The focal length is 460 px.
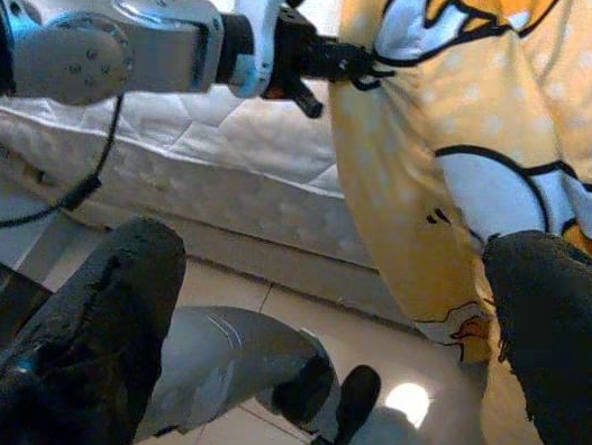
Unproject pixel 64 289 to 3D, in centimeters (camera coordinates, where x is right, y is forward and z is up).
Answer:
(-3.7, 7.3, -1.1)

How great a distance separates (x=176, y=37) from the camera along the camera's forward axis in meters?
0.265

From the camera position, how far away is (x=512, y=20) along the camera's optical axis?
0.312 metres

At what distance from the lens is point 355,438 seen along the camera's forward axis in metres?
0.805

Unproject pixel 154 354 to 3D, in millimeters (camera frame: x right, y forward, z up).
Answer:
(-25, 81, -23)

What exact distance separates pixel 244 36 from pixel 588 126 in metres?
0.231

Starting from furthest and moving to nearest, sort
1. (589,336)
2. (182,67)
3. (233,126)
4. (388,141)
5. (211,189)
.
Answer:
(211,189) > (233,126) > (388,141) > (182,67) > (589,336)

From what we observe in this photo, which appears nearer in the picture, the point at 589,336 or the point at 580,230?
the point at 589,336

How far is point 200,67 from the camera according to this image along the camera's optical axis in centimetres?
29.1

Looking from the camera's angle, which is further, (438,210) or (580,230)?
(438,210)

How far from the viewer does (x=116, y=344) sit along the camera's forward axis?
70 mm

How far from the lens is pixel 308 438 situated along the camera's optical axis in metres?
0.835

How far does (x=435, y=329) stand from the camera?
21.40 inches

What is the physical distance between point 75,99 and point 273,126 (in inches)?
10.26

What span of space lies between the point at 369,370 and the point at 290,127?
52.2 centimetres

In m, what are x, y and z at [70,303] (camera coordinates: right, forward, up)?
(-0.034, 0.069, -0.012)

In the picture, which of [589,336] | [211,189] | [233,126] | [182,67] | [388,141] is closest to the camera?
[589,336]

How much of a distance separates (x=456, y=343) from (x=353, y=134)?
344 mm

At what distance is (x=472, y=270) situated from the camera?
41.7 centimetres

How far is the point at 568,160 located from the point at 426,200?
0.106 meters

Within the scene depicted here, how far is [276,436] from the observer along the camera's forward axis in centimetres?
85.7

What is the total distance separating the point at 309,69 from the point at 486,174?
14.6 cm

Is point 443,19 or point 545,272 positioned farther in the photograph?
point 443,19
